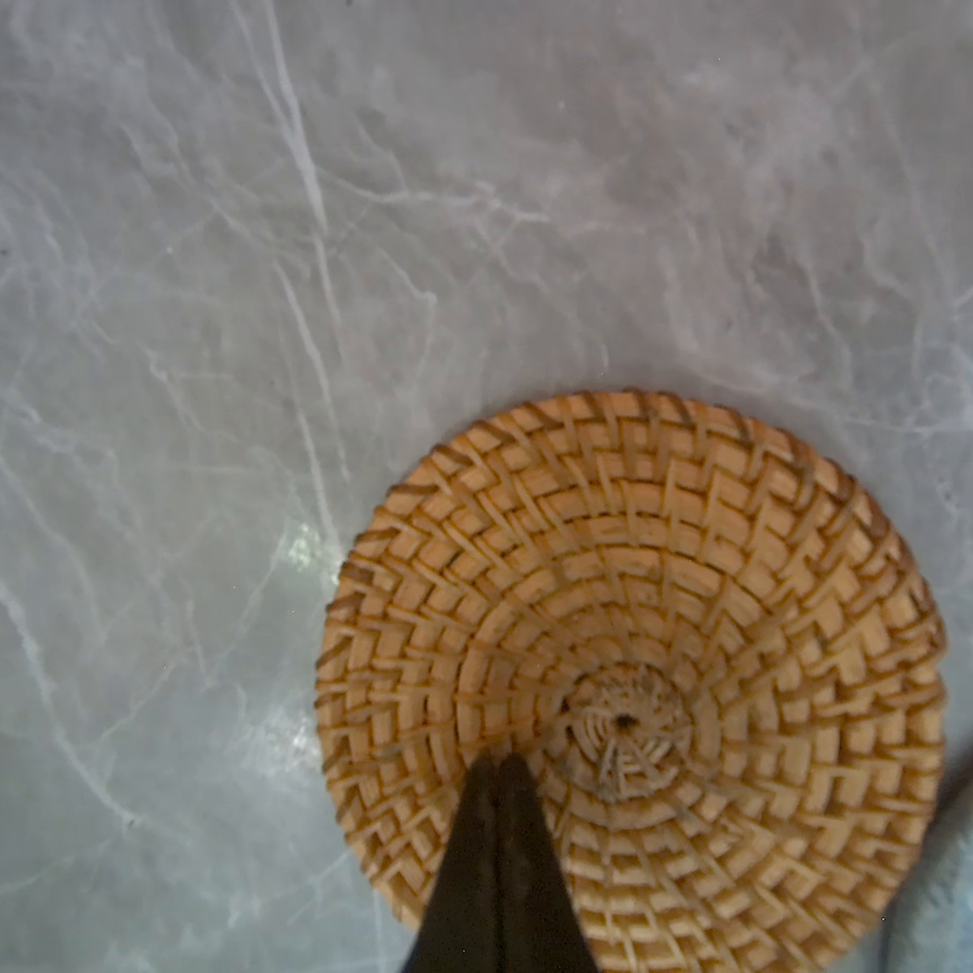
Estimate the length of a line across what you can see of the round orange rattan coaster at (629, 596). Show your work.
Actual size ≈ 10.5 cm
Edges: (318, 672), (943, 690)
Size in the image = √((943 − 318)² + (690 − 672)²) = 625 px
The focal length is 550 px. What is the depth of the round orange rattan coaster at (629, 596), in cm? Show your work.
Depth = focal length × actual size / size in the image = 550 × 10.5 / 625 = 9.2 cm
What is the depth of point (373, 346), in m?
0.098
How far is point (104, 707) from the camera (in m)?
0.107
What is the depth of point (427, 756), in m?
0.096
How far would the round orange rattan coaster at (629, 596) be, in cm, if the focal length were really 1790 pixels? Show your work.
Depth = focal length × actual size / size in the image = 1790 × 10.5 / 625 = 30.1 cm
